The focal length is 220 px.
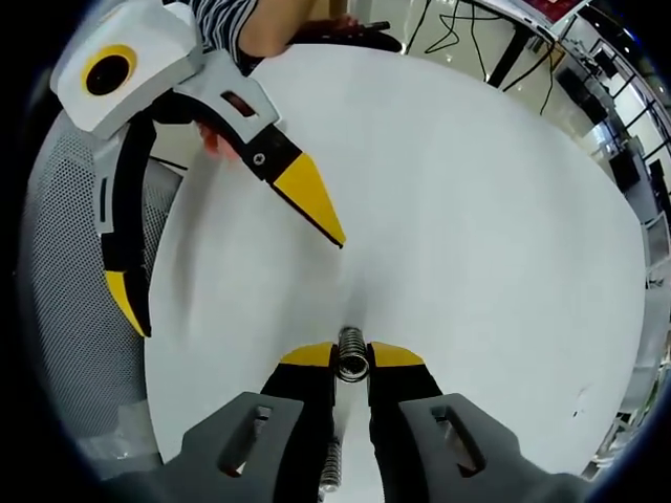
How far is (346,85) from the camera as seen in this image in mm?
204

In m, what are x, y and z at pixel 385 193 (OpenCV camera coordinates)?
(0.033, -0.044, 0.172)

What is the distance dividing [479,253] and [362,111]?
0.17 meters

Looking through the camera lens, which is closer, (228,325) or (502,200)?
(228,325)

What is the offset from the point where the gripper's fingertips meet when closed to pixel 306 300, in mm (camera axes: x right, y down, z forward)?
(-30, -25, 27)

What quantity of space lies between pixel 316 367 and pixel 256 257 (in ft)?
0.35

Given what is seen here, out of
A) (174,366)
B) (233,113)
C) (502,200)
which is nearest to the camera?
(233,113)

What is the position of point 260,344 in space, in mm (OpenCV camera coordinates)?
(-61, 70, 145)

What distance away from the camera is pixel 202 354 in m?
0.14

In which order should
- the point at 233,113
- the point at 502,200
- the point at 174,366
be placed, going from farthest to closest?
the point at 502,200, the point at 174,366, the point at 233,113

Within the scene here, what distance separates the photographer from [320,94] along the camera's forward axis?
7.86 inches

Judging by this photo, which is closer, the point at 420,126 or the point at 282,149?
the point at 282,149

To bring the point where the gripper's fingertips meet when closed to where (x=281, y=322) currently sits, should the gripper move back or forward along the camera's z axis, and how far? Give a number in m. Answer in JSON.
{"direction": "forward", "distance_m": 0.023}

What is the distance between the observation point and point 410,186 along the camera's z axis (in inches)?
6.85

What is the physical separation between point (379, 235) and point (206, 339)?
0.16 meters

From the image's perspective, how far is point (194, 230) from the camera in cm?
16.5

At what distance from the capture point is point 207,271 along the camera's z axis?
15.7 centimetres

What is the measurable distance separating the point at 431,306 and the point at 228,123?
0.17 m

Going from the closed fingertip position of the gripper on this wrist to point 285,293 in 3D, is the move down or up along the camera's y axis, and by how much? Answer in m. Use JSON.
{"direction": "up", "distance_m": 0.029}

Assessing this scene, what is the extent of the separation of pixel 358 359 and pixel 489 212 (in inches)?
6.67

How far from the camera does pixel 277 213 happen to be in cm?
16.8

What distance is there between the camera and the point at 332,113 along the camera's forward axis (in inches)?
7.57

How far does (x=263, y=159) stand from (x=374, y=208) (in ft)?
0.33

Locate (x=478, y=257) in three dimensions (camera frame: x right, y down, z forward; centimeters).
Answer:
(11.2, 0.7, 16.1)

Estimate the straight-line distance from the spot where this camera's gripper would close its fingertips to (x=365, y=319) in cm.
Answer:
3.0

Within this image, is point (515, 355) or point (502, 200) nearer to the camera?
point (515, 355)

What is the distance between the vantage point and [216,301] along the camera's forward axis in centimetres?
15.1
